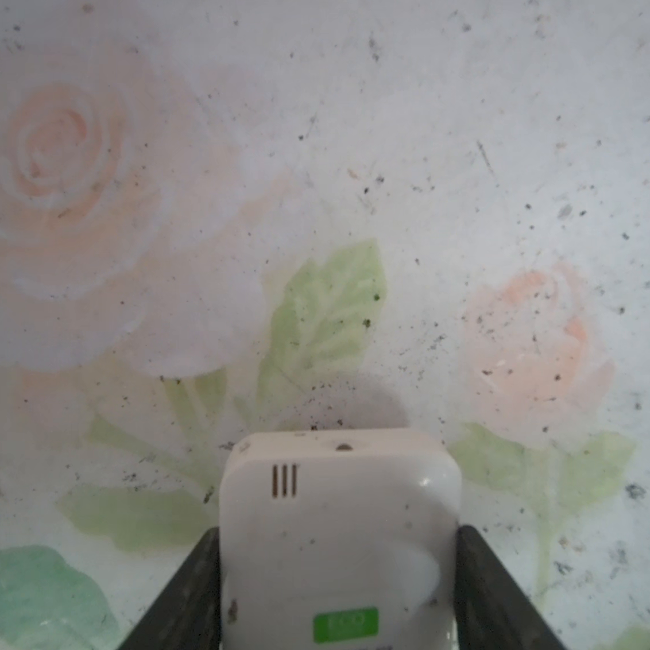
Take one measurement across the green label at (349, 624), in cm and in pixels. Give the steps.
True size ≈ 1.4 cm
Edge pixels: (313, 629), (378, 621)
Size in pixels = √((378 - 313)² + (629 - 621)²) = 65 px
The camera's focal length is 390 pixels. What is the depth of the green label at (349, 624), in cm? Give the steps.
Distance from the camera = focal length · true size / size in pixels = 390 · 1.4 / 65 = 8.4 cm
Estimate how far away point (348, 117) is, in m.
0.114
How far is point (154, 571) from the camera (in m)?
0.117
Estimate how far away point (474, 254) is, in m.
0.113
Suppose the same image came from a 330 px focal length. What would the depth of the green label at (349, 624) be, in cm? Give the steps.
Distance from the camera = focal length · true size / size in pixels = 330 · 1.4 / 65 = 7.1 cm
